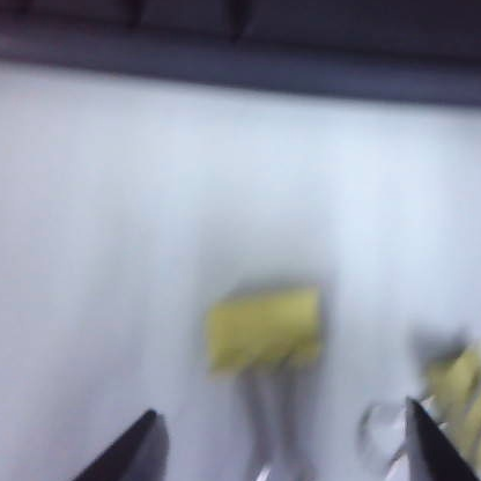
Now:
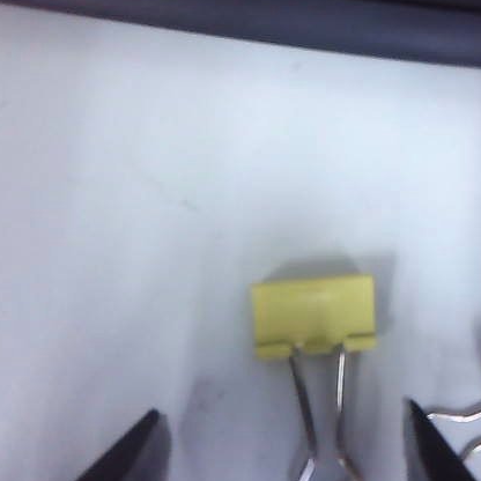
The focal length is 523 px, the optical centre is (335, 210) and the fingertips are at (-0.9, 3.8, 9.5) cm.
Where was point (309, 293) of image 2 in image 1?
[263, 305]
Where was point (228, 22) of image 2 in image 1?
[185, 70]
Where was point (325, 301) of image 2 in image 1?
[278, 312]
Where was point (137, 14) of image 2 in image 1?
[104, 65]
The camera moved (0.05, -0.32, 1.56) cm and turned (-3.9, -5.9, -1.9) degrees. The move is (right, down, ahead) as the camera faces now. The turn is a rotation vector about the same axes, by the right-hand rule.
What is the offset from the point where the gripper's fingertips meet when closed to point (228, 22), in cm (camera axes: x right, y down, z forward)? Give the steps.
In image 1: (185, 70)
Lens distortion: small
With the camera's turn undone = (185, 70) rotated by (3.9, 5.9, 1.9) degrees = (245, 31)
Parallax in x = 245 − 228 = 17 px
Pixels from centre = 245 − 335 = -90 px
Depth = (focal length × move right − pixels from centre × move ahead) ÷ parallax = (523 × 0.05 − (-90) × 1.56) ÷ 17 = (26.15 − (-140.4)) ÷ 17 = 166.55 ÷ 17 = 9.8 cm
Right of the camera = (x − centre x) × depth ÷ focal length = (228 − 335) × 9.8 ÷ 523 = -2.0 cm
Down from the camera = (y − centre y) × depth ÷ focal length = (22 − 210) × 9.8 ÷ 523 = -3.5 cm
Offset = (right, down, depth) − fingertips = (-2.0, -3.5, 9.8) − (-0.9, 3.8, 9.5) = (-1.1, -7.3, 0.3) cm
Between the fingers? no
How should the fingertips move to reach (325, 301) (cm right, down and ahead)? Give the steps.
In image 1: (278, 312)
Lens distortion: small
With the camera's turn undone = (278, 312) rotated by (3.9, 5.9, 1.9) degrees = (330, 274)
Parallax in y = 274 − 301 = -27 px
Pixels from centre = 274 − 210 = 64 px
Depth = (focal length × move down − pixels from centre × move ahead) ÷ parallax = (523 × (-0.32) − 64 × 1.56) ÷ (-27) = (-167.36 − 99.84) ÷ (-27) = -267.2 ÷ (-27) = 9.9 cm
Right of the camera = (x − centre x) × depth ÷ focal length = (325 − 335) × 9.9 ÷ 523 = -0.2 cm
Down from the camera = (y − centre y) × depth ÷ focal length = (301 − 210) × 9.9 ÷ 523 = 1.7 cm
Offset = (right, down, depth) − fingertips = (-0.2, 1.7, 9.9) − (-0.9, 3.8, 9.5) = (0.7, -2.1, 0.4) cm
Between the fingers? maybe
